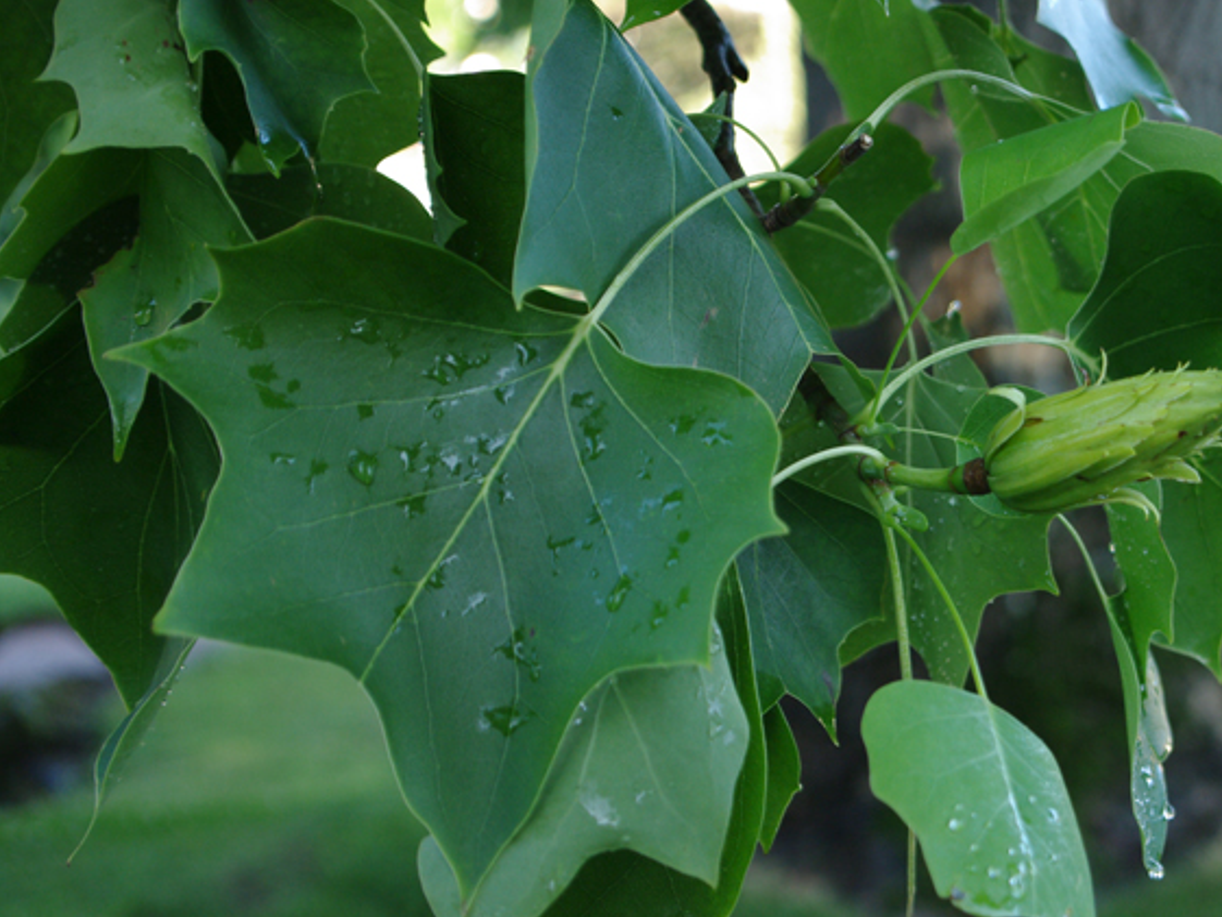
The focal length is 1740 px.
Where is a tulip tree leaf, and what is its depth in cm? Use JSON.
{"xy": [454, 502], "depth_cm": 31.8}
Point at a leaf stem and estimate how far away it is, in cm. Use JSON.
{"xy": [963, 349], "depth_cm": 37.9}
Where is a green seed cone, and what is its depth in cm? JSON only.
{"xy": [1114, 436], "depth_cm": 33.0}
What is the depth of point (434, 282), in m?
0.330
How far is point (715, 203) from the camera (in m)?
0.363
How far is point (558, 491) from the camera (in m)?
0.323
